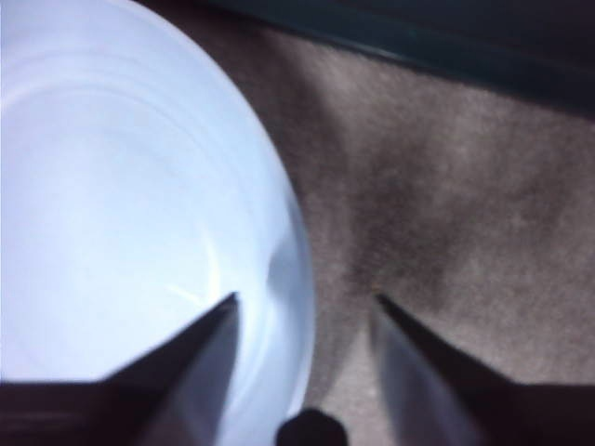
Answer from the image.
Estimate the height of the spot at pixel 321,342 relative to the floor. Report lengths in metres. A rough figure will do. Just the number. 0.00
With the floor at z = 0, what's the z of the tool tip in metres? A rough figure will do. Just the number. 0.02
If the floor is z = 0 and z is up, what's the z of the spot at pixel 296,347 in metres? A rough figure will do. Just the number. 0.02
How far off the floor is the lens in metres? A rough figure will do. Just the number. 0.14
